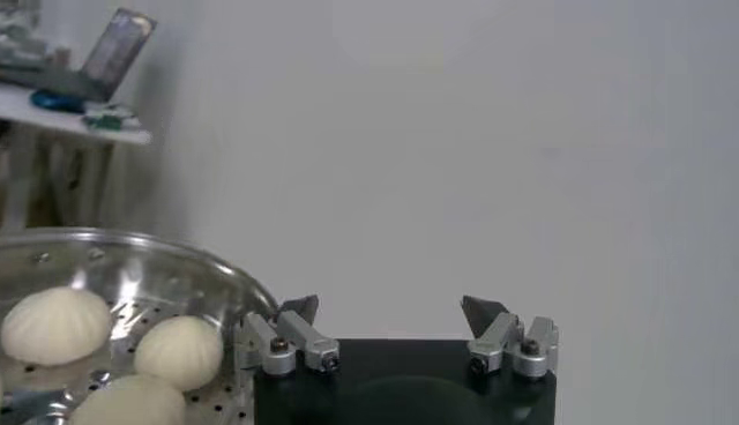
Please compare the spot at pixel (671, 76) and the spot at pixel (408, 77) and say which is nearer to the camera.
spot at pixel (671, 76)

Which object, the spot at pixel (23, 260) or the spot at pixel (211, 230), has more distance to the camera?
spot at pixel (211, 230)

Between the spot at pixel (506, 365) and the spot at pixel (463, 38), which is nearer the lens?
spot at pixel (506, 365)

camera to the spot at pixel (557, 191) distance pls
Answer in mm. Digits only.
366

Can you measure the spot at pixel (463, 38) to the spot at pixel (408, 77), in mm? Digits only.
84

